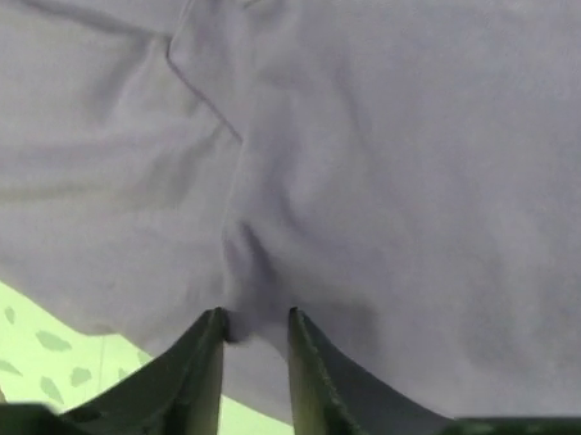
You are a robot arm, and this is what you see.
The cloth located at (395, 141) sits 3 inches from the gripper's fingertips.
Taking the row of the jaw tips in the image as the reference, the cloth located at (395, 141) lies above it.
